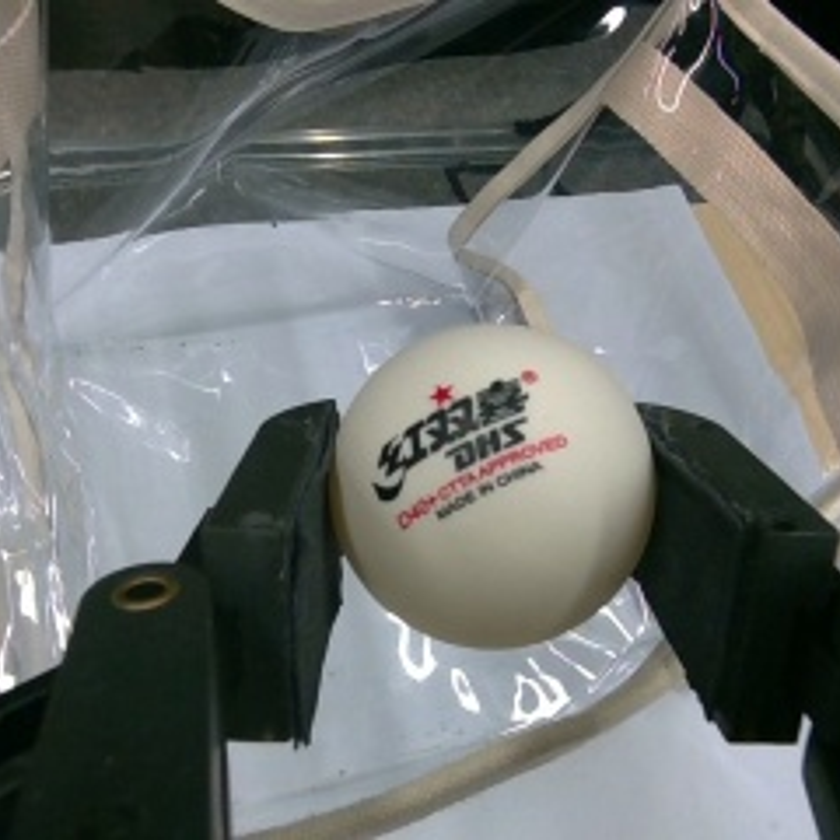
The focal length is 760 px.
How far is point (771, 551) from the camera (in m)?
0.072
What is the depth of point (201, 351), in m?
0.349
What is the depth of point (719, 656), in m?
0.077
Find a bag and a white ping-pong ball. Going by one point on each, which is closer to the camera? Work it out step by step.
Bag: pixel (169, 253), depth ≈ 36.7 cm
White ping-pong ball: pixel (491, 481), depth ≈ 8.3 cm
Comparison: 8.3 < 36.7
Answer: white ping-pong ball
